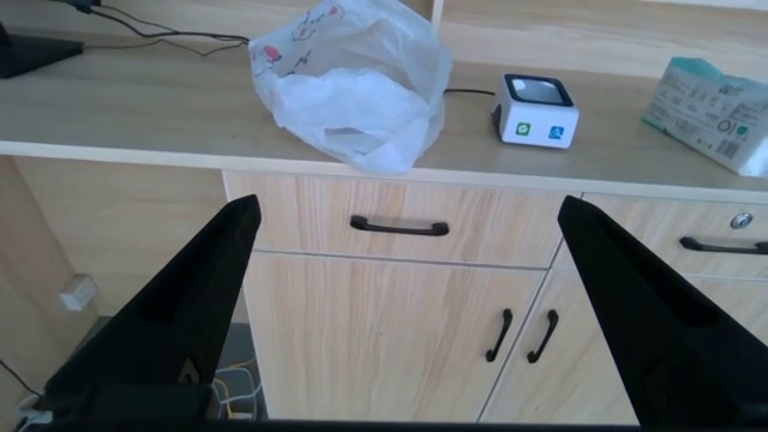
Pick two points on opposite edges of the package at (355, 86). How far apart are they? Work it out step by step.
Actual span: about 23.2 cm
Opposite edges: (256, 86), (445, 86)
Apparent span = 445 - 256 = 189 px
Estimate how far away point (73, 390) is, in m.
0.065
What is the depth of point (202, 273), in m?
0.095
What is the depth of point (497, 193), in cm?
50.1
